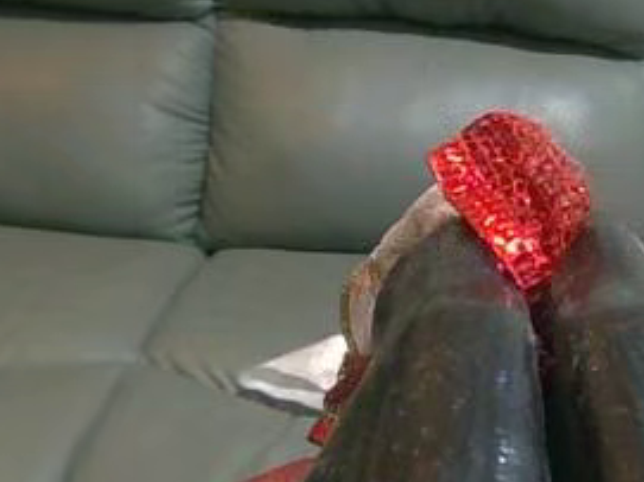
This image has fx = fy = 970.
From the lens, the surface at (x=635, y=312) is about 70 mm away.
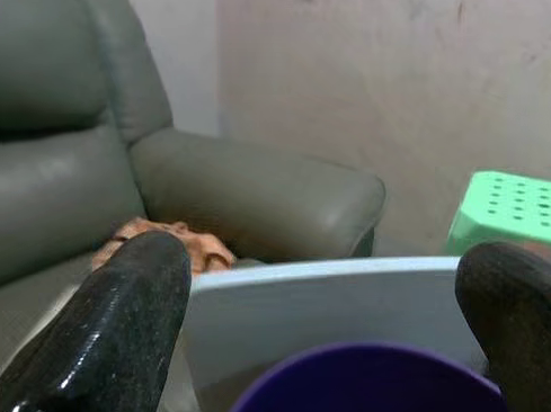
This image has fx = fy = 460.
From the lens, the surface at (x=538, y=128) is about 921 mm away.
